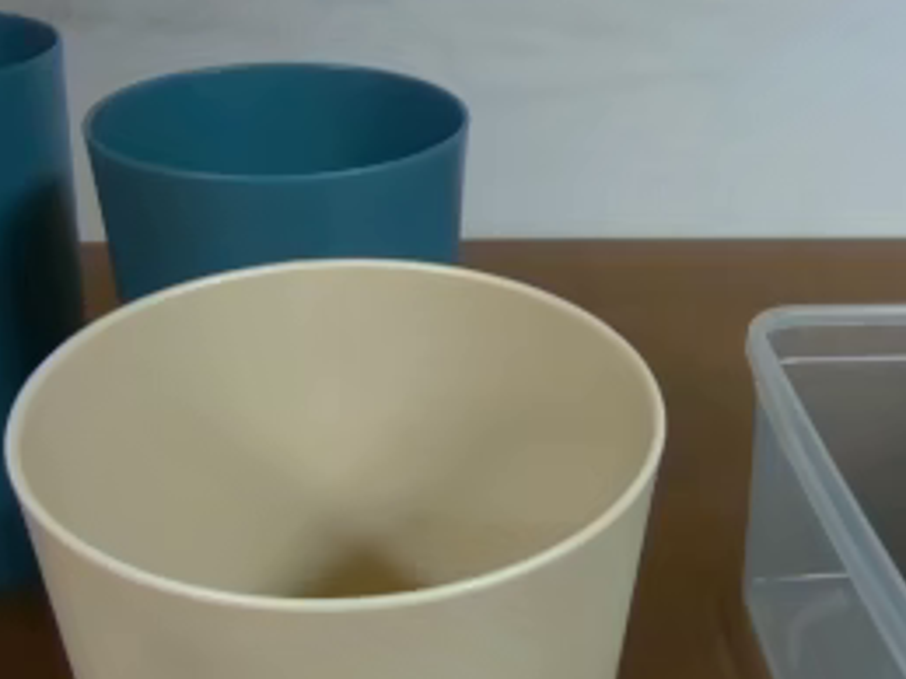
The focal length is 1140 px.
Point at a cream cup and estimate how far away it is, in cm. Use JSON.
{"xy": [341, 610], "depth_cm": 13.3}
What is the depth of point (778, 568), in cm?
34.0
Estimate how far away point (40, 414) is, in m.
0.16
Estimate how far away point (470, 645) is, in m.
0.14
